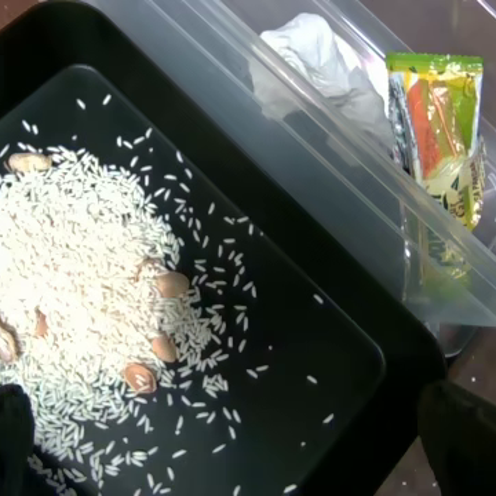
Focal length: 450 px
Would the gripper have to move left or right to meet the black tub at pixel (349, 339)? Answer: Right.
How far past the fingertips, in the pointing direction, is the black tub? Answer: 13.1 cm.
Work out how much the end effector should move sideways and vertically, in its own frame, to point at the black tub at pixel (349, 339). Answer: Right: 7.1 cm / down: 8.2 cm.
